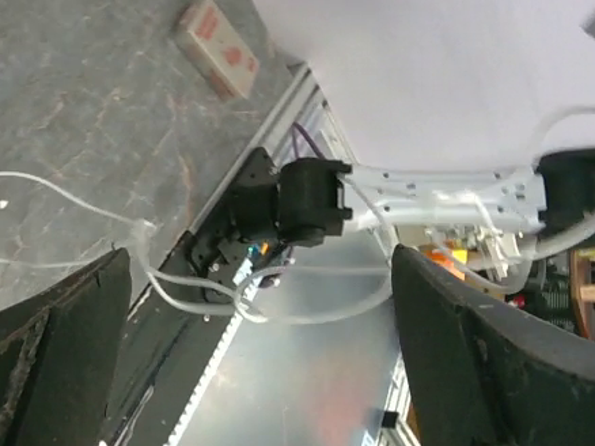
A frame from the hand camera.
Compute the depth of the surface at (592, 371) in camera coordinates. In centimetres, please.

It's about 6.6 cm away.

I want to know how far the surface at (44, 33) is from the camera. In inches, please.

Approximately 17.3 in.

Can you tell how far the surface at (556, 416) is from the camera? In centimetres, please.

Approximately 6.8 cm.

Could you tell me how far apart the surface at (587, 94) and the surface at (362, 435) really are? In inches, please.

Somewhere around 22.8 in.

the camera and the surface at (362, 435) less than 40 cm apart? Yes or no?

No.

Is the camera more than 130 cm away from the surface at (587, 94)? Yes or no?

No.

